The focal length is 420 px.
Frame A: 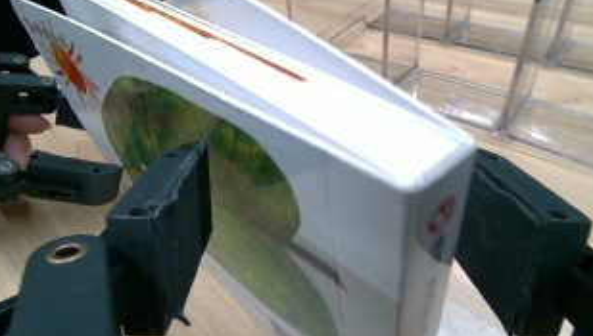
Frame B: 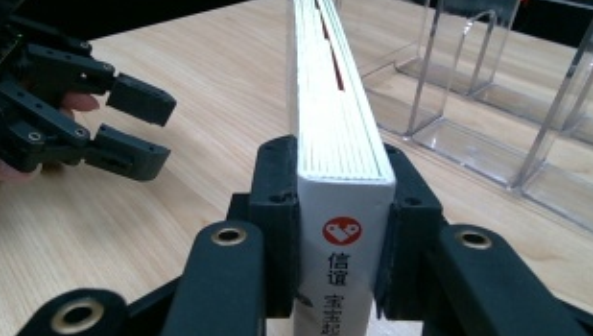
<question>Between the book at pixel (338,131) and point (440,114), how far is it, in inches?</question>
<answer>They're about 10 in apart.</answer>
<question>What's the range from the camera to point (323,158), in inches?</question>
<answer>Roughly 3 in from the viewpoint.</answer>
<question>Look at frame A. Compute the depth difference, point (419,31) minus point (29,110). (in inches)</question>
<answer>Point (419,31) is farther by 3 in.</answer>
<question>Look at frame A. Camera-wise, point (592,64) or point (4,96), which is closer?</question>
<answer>Point (4,96) is closer.</answer>
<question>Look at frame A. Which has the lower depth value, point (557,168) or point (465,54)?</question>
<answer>Point (557,168) is nearer the lens.</answer>
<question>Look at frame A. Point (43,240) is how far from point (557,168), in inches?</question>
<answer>It's about 11 in.</answer>
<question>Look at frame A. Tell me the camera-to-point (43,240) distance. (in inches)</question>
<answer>It's 9 in away.</answer>
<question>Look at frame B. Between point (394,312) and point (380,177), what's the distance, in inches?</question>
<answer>Roughly 1 in.</answer>
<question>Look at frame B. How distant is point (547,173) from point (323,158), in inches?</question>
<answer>Estimated: 10 in.</answer>
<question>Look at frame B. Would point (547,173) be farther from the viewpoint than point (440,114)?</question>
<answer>no</answer>
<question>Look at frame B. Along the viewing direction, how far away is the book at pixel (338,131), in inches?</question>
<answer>The depth is 3 in.</answer>
